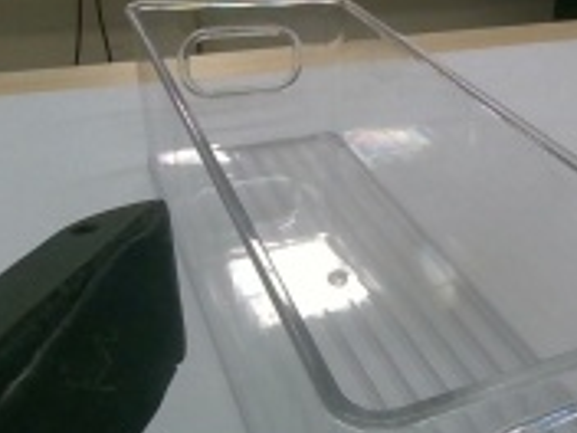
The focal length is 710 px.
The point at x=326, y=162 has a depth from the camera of 0.349 m.
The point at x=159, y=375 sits 0.088 m from the camera.
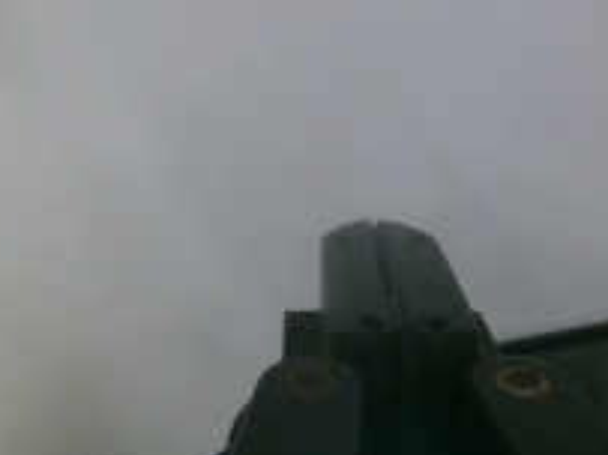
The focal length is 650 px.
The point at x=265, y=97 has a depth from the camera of 0.147 m.
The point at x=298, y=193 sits 0.141 m from the camera.
